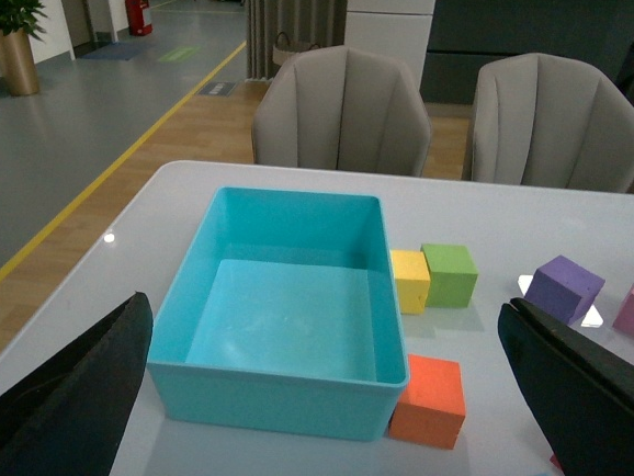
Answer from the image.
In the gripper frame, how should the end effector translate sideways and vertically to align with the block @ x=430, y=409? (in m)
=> 0.126 right, 0.280 down
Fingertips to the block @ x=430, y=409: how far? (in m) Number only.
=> 0.355
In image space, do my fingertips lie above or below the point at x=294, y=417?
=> above
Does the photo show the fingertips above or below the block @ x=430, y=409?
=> above
